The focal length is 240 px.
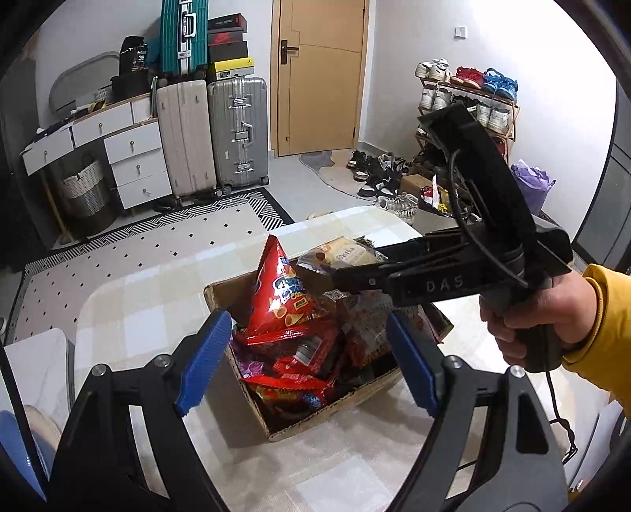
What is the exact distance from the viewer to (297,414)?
0.706 ft

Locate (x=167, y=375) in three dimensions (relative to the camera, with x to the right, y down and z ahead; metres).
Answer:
(-0.061, 0.053, 0.077)

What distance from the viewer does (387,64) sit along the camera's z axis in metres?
2.082

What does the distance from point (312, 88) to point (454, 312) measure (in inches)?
101.95

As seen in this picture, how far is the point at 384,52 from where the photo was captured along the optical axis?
6.629 ft

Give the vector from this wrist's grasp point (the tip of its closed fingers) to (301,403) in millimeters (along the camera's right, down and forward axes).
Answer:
(-11, 127, 85)

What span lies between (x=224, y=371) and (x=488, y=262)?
1.071 ft

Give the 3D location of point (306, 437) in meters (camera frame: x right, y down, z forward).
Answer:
(-0.007, 0.228, 0.225)

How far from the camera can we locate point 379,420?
24.5 centimetres

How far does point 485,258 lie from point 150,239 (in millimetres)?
1700

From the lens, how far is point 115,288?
0.373m

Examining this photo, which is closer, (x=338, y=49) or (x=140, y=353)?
(x=140, y=353)

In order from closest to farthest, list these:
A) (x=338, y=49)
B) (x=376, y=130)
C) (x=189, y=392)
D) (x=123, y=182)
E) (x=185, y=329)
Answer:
1. (x=189, y=392)
2. (x=185, y=329)
3. (x=123, y=182)
4. (x=338, y=49)
5. (x=376, y=130)

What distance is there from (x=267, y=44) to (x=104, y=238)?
2.236 meters

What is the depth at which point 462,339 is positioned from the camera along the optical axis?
1.090 feet

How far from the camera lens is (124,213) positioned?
5.159 ft

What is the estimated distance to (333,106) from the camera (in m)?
2.437

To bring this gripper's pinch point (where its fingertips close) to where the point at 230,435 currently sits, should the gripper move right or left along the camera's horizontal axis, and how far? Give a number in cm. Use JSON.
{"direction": "left", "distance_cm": 10.0}

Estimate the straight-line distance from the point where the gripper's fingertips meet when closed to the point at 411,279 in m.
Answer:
0.080

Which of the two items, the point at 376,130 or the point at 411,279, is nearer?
the point at 411,279

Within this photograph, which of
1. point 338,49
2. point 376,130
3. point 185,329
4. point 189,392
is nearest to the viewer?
point 189,392

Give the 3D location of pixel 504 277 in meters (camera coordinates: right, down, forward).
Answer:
(0.127, 0.020, 0.122)

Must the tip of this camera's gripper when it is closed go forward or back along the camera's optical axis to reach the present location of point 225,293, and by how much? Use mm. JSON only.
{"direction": "forward", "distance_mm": 172}

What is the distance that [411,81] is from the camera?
6.383 ft

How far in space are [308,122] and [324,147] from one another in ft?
1.329

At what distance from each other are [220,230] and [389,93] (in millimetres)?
2360
